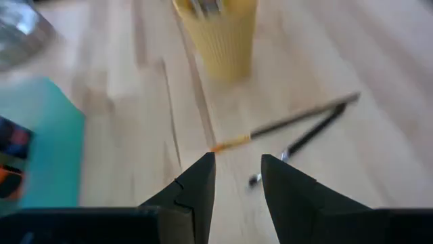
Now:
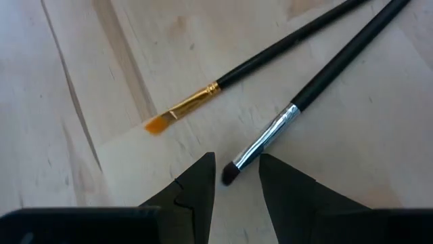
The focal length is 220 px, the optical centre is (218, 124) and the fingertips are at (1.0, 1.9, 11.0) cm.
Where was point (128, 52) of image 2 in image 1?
[207, 112]
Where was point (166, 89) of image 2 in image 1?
[224, 132]
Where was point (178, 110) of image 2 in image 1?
[228, 143]
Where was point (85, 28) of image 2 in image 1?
[187, 98]
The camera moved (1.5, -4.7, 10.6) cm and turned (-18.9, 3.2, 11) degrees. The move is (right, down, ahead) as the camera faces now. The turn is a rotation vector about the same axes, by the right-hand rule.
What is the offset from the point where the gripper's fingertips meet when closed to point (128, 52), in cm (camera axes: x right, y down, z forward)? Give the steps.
Same point in image 1: (207, 112)
Lens distortion: small
Without the rotation = (207, 112) rotated by (18.9, -3.2, -11) degrees = (184, 39)
Disparity in x = 184 - 128 = 56 px
Pixels from centre = 184 - 218 = -34 px
Depth = (focal length * move right - pixels from centre * move ahead) / disparity = (220 * 1.5 - (-34) * 10.6) / 56 = (330 - (-360.4)) / 56 = 690.4 / 56 = 12.3 cm
Right of the camera = (x - centre x) * depth / focal length = (128 - 218) * 12.3 / 220 = -5.0 cm
Down from the camera = (y - centre y) * depth / focal length = (52 - 124) * 12.3 / 220 = -4.0 cm
Offset = (right, down, depth) - fingertips = (-5.0, -4.0, 12.3) - (1.0, 1.9, 11.0) = (-6.0, -5.9, 1.3) cm
If I closed now, would that point be between the fingertips? no
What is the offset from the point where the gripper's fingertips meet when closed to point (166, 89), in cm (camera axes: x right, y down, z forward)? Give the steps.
Same point in image 1: (224, 132)
Lens distortion: small
Without the rotation = (224, 132) rotated by (18.9, -3.2, -11) degrees = (206, 58)
Disparity in x = 206 - 166 = 40 px
Pixels from centre = 206 - 218 = -12 px
Depth = (focal length * move right - pixels from centre * move ahead) / disparity = (220 * 1.5 - (-12) * 10.6) / 40 = (330 - (-127.2)) / 40 = 457.2 / 40 = 11.4 cm
Right of the camera = (x - centre x) * depth / focal length = (166 - 218) * 11.4 / 220 = -2.7 cm
Down from the camera = (y - centre y) * depth / focal length = (89 - 124) * 11.4 / 220 = -1.8 cm
Offset = (right, down, depth) - fingertips = (-2.7, -1.8, 11.4) - (1.0, 1.9, 11.0) = (-3.7, -3.7, 0.4) cm
If I closed now, would that point be between the fingertips? no
